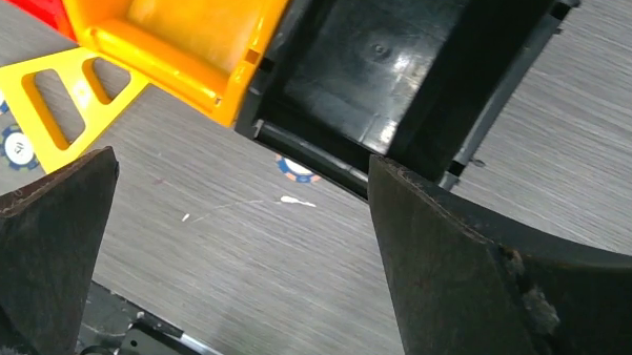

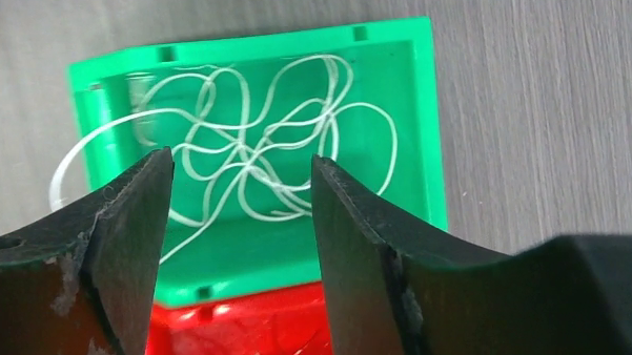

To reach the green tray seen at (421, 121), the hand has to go right.
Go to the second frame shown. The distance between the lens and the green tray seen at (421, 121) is 21.9 cm.
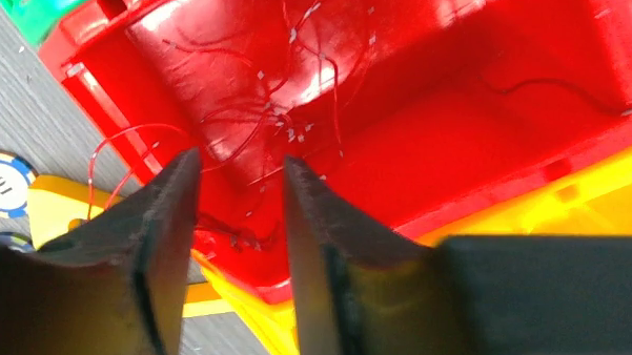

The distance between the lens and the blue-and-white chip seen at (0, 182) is 24.1 cm.
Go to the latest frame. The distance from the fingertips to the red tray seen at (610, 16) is 11.5 cm.
